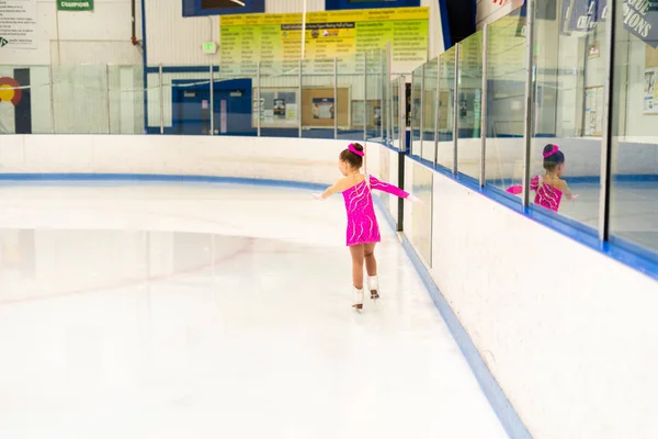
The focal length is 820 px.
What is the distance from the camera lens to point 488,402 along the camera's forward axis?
3.38 meters

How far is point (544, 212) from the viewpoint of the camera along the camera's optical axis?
9.31ft

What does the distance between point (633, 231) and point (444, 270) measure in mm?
2813

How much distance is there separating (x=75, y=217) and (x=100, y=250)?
8.78 ft

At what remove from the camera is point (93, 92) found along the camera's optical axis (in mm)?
15367

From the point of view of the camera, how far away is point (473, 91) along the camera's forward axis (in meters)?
4.42

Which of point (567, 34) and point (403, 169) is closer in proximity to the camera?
point (567, 34)

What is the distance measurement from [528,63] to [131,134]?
1332 centimetres

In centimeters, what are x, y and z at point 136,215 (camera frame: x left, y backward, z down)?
(236, -1011, -5)

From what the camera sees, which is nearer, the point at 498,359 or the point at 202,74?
the point at 498,359

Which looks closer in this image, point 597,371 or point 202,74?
point 597,371

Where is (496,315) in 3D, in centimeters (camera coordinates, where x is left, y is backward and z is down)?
(-66, -324, 38)

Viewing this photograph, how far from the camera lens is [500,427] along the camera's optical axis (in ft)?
10.1

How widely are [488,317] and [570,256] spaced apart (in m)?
1.24

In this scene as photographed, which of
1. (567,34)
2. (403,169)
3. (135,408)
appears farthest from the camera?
(403,169)

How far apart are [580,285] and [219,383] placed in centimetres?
199

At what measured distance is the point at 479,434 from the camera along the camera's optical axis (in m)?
3.03

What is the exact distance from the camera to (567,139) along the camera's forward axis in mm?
3004

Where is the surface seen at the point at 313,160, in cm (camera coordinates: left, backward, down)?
(27, -1395, -99)

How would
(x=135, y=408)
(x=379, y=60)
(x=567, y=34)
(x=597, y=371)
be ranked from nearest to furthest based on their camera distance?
(x=597, y=371), (x=567, y=34), (x=135, y=408), (x=379, y=60)

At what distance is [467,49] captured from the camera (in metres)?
4.60

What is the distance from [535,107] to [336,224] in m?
6.44

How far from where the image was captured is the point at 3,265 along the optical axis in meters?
6.74
